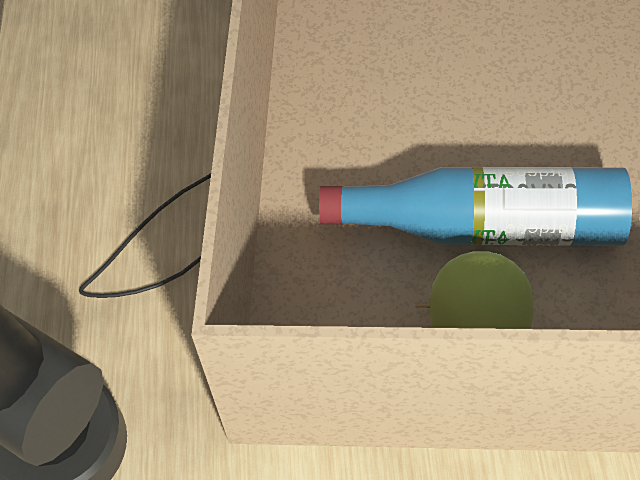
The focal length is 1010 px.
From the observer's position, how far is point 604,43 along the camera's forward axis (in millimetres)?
899

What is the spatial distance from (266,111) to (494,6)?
0.240 meters

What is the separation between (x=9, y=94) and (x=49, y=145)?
0.075m

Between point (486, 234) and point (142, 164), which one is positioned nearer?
point (486, 234)

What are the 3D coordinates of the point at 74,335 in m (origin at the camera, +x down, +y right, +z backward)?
(0.073, -0.188, -0.772)

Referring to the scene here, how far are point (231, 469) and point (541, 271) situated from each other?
0.279 metres

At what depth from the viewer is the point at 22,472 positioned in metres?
0.679

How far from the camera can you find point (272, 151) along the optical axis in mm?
854

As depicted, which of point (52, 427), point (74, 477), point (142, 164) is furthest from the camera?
point (142, 164)

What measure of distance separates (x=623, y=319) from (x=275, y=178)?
0.978 feet

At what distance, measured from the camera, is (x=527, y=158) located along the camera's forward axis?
83.6 centimetres

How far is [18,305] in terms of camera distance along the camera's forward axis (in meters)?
0.789

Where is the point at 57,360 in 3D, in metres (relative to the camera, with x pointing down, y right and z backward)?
(0.073, -0.158, -0.609)

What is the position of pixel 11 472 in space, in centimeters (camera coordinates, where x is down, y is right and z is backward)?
(15.6, -20.8, -67.9)

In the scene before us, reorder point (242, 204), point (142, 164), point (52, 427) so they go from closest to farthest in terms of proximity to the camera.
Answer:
point (52, 427) < point (242, 204) < point (142, 164)

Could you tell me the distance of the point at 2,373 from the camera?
22.14 inches

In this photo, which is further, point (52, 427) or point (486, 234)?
point (486, 234)

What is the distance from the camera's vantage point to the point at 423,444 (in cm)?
70.4

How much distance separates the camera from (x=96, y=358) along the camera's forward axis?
2.496 feet

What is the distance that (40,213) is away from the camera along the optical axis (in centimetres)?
83.5

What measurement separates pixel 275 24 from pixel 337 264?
0.868 ft

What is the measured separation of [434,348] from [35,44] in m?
0.547
